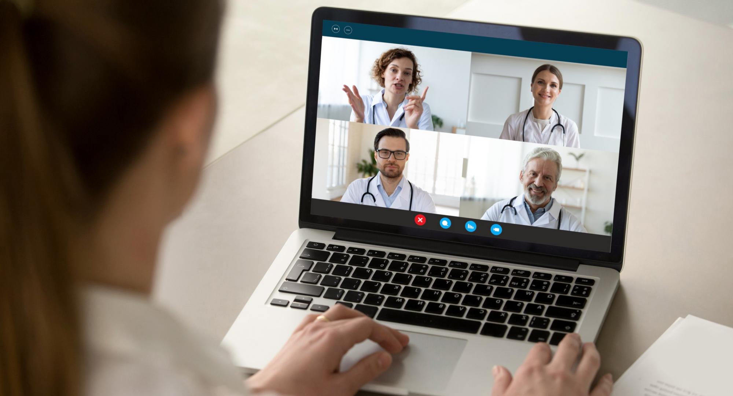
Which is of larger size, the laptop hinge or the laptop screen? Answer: the laptop screen
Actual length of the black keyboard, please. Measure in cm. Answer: approx. 26.5 cm
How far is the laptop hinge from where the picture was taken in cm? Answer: approx. 96.6 cm
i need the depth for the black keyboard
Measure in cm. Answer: approx. 89.8 cm
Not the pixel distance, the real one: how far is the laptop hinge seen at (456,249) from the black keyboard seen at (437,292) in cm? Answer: approx. 7.9 cm
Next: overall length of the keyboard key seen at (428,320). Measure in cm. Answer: approx. 8.9 cm
